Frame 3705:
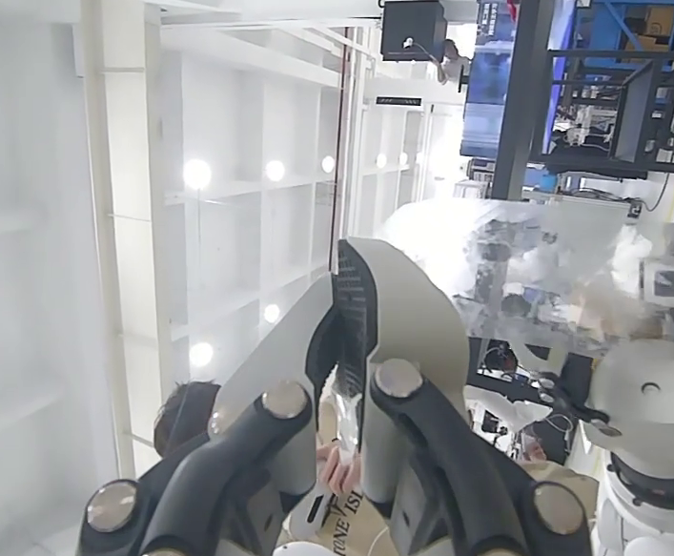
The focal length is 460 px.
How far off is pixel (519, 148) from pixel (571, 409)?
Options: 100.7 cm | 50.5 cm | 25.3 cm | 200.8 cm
50.5 cm

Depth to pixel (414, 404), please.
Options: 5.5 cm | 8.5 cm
8.5 cm

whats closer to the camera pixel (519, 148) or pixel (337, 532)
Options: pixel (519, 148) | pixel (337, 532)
pixel (519, 148)

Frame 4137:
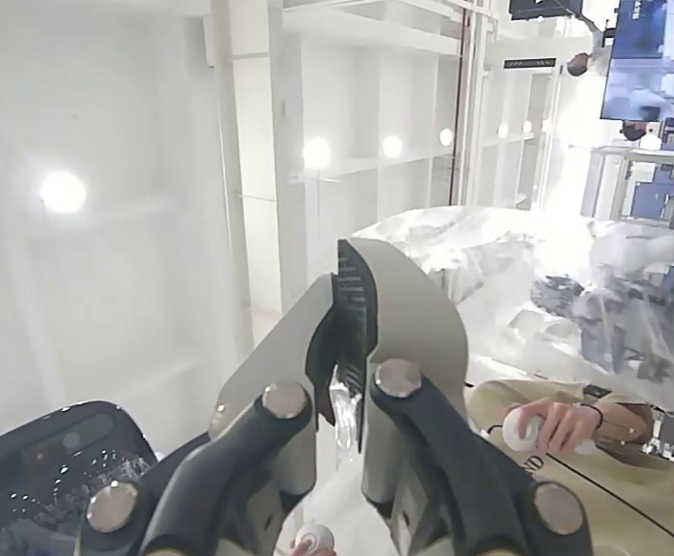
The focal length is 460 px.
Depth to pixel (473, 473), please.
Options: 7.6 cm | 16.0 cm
7.6 cm

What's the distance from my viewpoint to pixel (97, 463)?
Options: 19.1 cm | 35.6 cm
35.6 cm

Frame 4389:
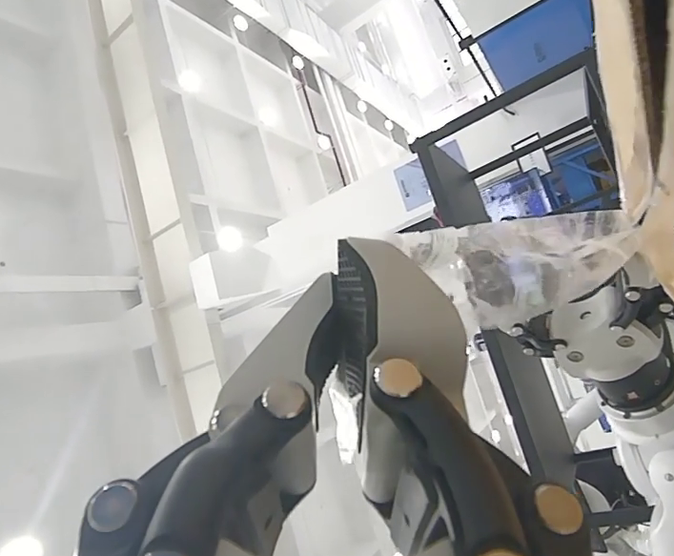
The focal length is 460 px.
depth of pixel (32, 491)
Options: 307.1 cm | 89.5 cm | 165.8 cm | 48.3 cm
307.1 cm

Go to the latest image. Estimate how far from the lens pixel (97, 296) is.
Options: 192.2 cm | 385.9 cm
385.9 cm

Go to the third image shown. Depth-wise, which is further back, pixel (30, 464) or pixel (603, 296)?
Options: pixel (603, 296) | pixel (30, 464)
pixel (30, 464)

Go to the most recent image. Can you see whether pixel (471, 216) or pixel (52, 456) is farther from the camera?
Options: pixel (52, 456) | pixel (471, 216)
pixel (52, 456)

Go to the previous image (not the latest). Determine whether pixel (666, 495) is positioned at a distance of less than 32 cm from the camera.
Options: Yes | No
No

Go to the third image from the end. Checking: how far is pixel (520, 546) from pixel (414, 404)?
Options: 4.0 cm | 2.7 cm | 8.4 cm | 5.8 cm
2.7 cm

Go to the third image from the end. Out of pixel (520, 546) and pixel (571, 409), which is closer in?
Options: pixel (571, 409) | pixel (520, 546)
pixel (520, 546)

